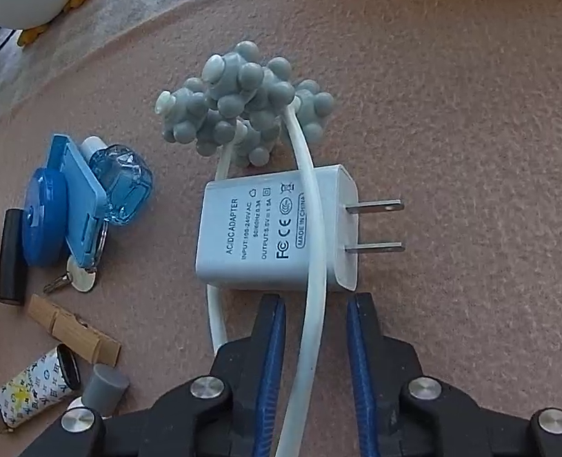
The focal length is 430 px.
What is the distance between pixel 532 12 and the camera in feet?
0.428

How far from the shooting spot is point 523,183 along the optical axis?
11.8 cm

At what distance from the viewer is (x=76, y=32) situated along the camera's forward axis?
27.5cm

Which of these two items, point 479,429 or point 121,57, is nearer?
point 479,429

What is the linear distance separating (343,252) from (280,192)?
2.5 cm

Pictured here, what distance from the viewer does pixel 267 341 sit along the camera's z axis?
0.098 meters

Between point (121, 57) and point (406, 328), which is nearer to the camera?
point (406, 328)

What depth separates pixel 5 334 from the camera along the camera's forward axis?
202 mm

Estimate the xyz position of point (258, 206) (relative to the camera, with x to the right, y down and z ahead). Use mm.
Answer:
(-7, -6, 127)

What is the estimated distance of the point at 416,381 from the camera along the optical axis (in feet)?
0.260

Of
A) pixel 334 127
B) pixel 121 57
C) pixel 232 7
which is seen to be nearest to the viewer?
pixel 334 127

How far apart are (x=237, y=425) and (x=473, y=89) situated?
0.128m

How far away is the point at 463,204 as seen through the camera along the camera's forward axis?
0.124m

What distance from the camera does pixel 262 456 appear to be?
6.9 centimetres

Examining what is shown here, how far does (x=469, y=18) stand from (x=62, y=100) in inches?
9.47

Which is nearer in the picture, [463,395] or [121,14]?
[463,395]

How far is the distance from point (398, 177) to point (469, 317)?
0.051 m

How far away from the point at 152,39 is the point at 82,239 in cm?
12.3

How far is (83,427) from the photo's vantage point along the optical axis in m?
0.068

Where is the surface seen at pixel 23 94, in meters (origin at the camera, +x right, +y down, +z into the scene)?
(-0.208, -0.101, 0.283)

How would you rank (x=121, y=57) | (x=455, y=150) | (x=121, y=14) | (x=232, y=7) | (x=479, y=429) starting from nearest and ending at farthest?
(x=479, y=429)
(x=455, y=150)
(x=232, y=7)
(x=121, y=57)
(x=121, y=14)

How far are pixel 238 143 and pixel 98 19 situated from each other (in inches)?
8.46

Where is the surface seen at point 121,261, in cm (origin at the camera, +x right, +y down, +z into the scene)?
(-6.9, 1.5, 17.6)
